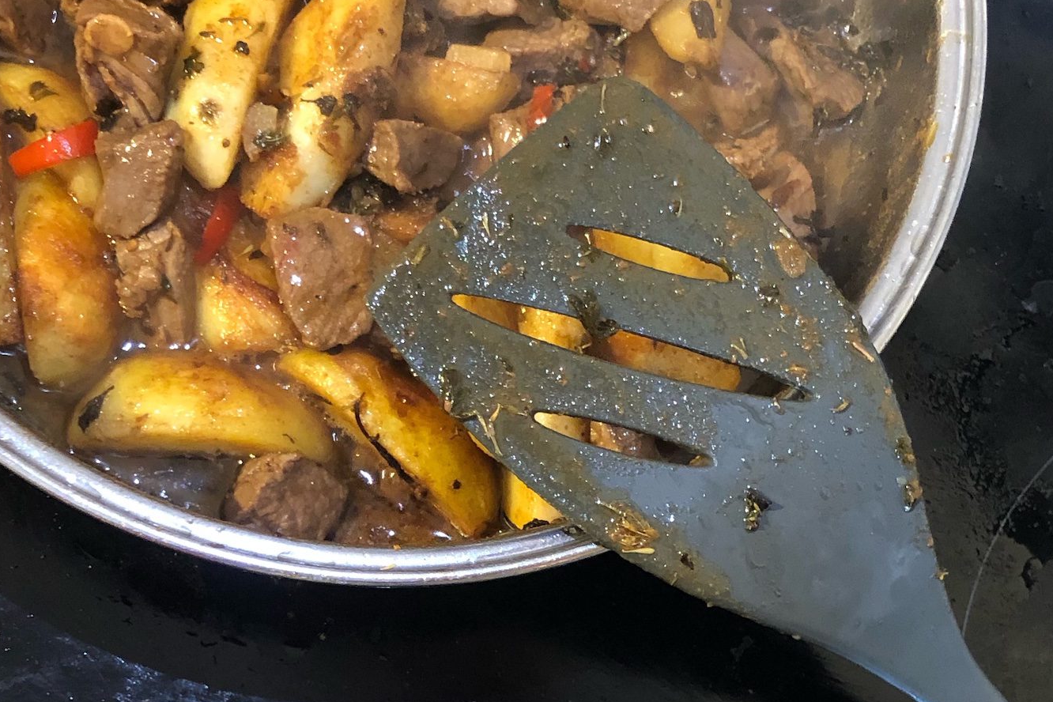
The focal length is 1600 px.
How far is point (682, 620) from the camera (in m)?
0.37
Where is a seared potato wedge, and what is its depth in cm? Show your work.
Location: (195, 410)
Opposite edges: (84, 401), (326, 424)
Size in the image = sqrt((326 - 84)**2 + (424 - 401)**2) = 243 px
Physical size ~ 5.3 cm
Distance from the camera = focal length * physical size / size in the image = 1600 * 5.3 / 243 = 34.9 cm
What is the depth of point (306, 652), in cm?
36.8
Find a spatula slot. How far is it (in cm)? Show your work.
Location: (622, 345)
Opposite edges: (454, 295), (797, 395)
Size in the image = sqrt((797 - 454)**2 + (395 - 295)**2) = 357 px
Physical size ~ 7.6 cm
Distance from the camera = focal length * physical size / size in the image = 1600 * 7.6 / 357 = 34.1 cm
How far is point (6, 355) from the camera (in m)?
0.36
